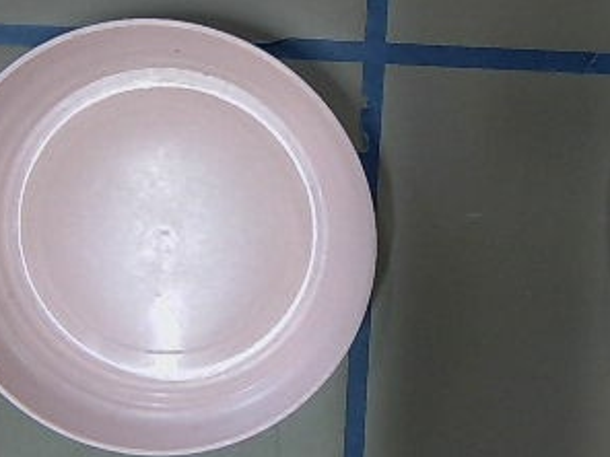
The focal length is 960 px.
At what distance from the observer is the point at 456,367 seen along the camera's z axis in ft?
1.546

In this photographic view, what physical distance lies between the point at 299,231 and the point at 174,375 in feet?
0.310

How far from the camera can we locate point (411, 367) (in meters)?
0.473

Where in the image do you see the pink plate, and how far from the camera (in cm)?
(155, 237), 46.8 cm

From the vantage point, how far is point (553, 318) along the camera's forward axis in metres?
0.462

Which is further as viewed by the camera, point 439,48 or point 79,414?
point 79,414

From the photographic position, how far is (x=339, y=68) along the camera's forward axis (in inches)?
17.56

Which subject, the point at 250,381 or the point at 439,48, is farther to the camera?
the point at 250,381

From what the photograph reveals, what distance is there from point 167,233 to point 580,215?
198mm

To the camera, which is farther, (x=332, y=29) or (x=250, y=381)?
(x=250, y=381)

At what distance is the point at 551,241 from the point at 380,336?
0.095 meters

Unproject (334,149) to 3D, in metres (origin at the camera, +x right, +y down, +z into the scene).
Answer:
(0.014, -0.037, 0.442)

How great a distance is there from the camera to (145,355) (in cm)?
48.0

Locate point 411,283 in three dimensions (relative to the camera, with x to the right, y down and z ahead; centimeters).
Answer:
(5.2, 2.6, 46.5)

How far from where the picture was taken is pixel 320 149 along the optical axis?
0.445m

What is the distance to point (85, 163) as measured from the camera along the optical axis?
46.3 centimetres

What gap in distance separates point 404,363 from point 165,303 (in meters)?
0.120

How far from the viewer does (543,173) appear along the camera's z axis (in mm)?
448
